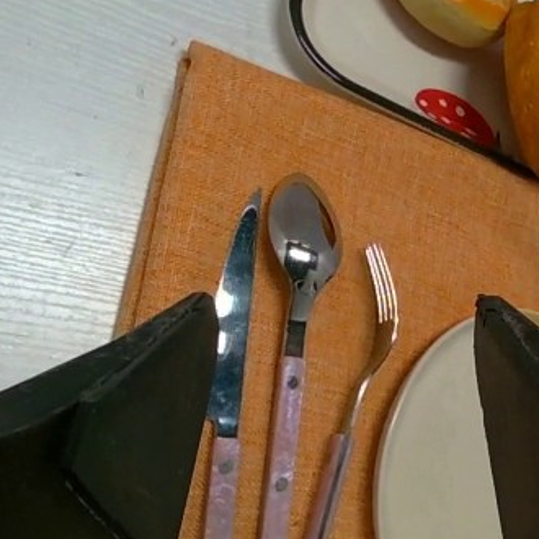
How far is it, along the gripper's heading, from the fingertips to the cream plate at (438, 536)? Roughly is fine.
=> About 1 cm
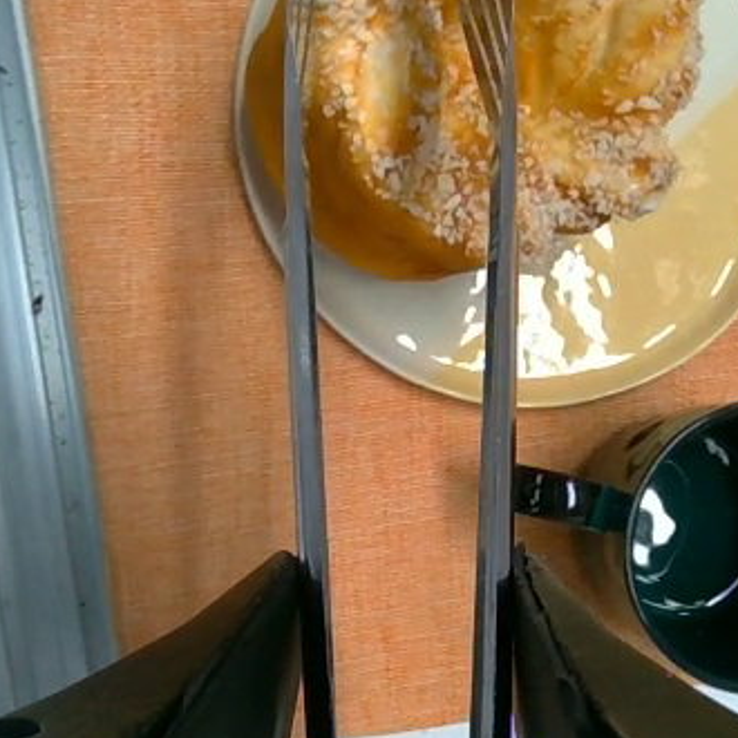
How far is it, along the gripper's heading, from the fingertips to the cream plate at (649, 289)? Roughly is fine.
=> About 18 cm
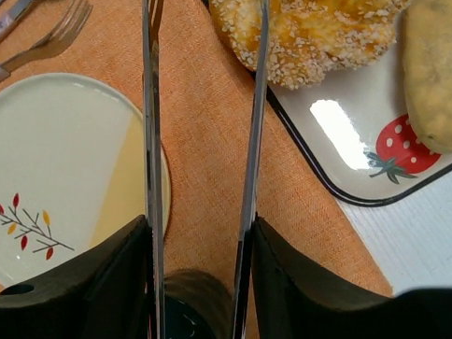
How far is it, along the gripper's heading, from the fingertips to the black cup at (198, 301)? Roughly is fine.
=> About 1 cm
